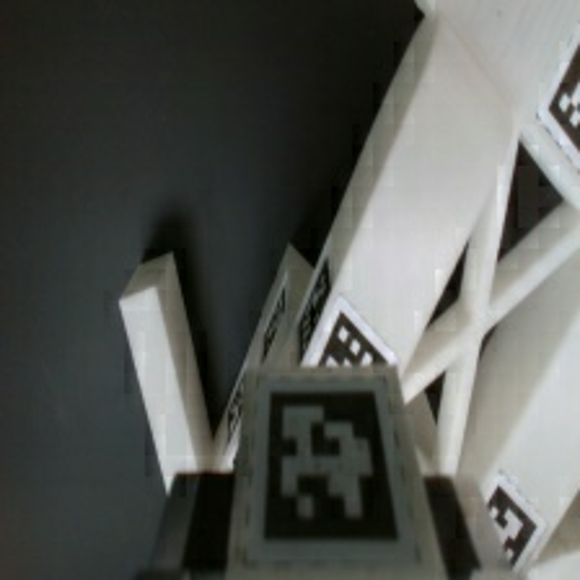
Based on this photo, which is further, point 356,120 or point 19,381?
point 19,381

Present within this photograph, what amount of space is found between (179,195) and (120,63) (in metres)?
0.05

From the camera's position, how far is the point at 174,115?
22.2 cm

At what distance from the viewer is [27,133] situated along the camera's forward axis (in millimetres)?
224

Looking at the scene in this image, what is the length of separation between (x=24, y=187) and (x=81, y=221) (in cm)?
3.2

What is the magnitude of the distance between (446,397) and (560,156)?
6.1 centimetres

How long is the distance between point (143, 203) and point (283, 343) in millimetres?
105

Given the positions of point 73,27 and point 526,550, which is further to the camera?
point 73,27

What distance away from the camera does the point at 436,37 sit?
4.78 inches

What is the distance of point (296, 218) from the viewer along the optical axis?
0.23 metres

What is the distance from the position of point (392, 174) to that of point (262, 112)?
11.1cm

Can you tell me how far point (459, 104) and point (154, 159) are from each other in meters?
0.16

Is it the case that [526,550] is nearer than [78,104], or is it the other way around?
[526,550]

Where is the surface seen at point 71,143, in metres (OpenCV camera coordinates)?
(-0.122, -0.044, 0.225)

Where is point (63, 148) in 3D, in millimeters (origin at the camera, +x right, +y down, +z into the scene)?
(-127, -42, 226)

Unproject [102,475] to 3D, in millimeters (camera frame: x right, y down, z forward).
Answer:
(-126, 70, 271)

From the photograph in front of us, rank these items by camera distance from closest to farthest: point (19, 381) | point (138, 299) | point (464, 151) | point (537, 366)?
point (464, 151) < point (537, 366) < point (138, 299) < point (19, 381)

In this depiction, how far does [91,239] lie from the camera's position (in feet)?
0.78

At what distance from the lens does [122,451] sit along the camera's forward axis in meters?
0.27

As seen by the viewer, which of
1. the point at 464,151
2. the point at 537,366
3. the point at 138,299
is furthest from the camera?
the point at 138,299

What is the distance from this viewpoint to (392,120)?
0.433ft

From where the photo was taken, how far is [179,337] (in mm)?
231

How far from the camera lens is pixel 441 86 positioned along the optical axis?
4.78 inches
